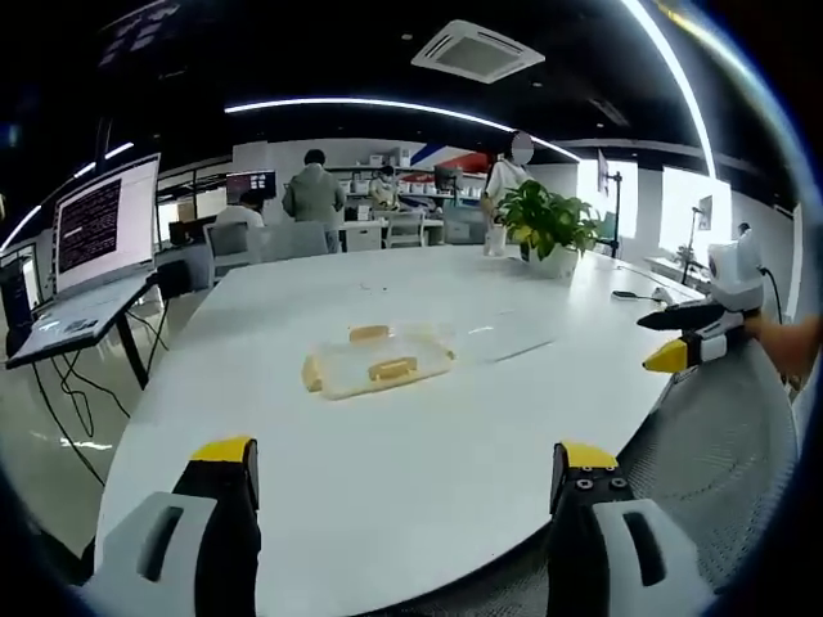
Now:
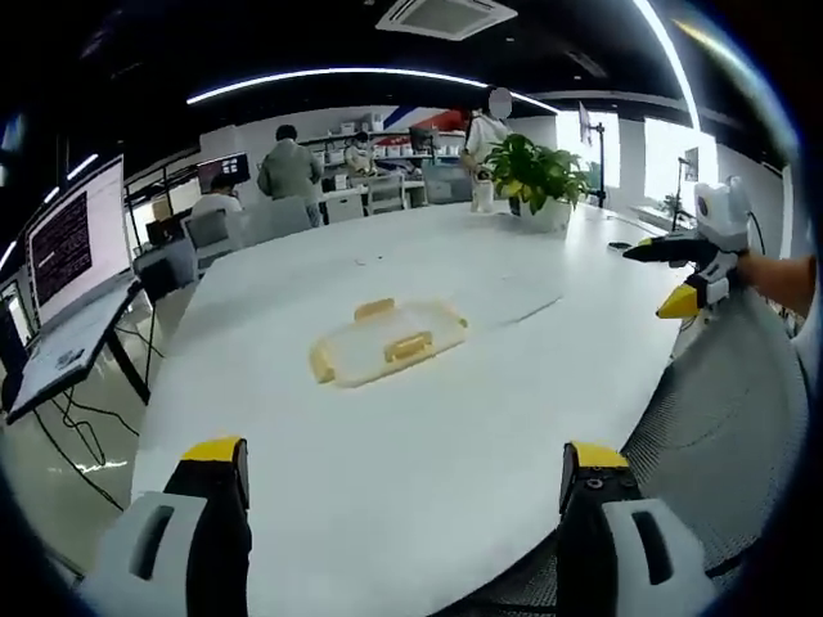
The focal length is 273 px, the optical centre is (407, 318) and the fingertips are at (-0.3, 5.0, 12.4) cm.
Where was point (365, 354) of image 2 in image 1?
[353, 372]
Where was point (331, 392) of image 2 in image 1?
[318, 402]
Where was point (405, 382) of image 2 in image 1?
[389, 401]
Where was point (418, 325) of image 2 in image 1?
[405, 352]
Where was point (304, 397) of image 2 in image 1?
[293, 403]
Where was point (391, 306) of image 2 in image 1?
[385, 333]
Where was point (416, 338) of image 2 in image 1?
[399, 362]
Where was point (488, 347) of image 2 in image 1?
[470, 379]
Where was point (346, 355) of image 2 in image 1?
[335, 369]
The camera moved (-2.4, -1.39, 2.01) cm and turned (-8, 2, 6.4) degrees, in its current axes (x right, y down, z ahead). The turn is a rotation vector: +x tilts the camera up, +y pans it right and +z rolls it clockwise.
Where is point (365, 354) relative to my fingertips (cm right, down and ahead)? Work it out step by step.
Match in image 1: (353, 372)
Lens distortion: small
Without the rotation = (353, 372) rotated by (8, -2, -6.4) degrees = (348, 340)
Parallax in x = 348 - 365 = -17 px
Pixels from centre = 348 - 407 = -59 px
Depth = (focal length · move right - pixels from centre · move ahead) / parallax = (273 · (-2.4) - (-59) · 2.01) / (-17) = (-655.2 - (-118.59)) / (-17) = -536.61 / (-17) = 31.6 cm
Right of the camera = (x - centre x) · depth / focal length = (365 - 407) · 31.6 / 273 = -4.9 cm
Down from the camera = (y - centre y) · depth / focal length = (354 - 318) · 31.6 / 273 = 4.2 cm
From the fingertips = (right, down, depth) - fingertips = (-4.9, 4.2, 31.6) - (-0.3, 5.0, 12.4) = (-4.6, -0.8, 19.2) cm
Is that point where the fingertips would close? no
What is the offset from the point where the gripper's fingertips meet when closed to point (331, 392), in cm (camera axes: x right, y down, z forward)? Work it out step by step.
Match in image 1: (318, 402)
Lens distortion: too large to triangulate
Depth by eye ≈ 27.7 cm
Right of the camera ≈ -8.2 cm
Down from the camera ≈ 7.9 cm
From the fingertips = (right, down, depth) - fingertips = (-8.2, 7.9, 27.7) - (-0.3, 5.0, 12.4) = (-7.9, 2.9, 15.3) cm
Is that point where the fingertips would close? no
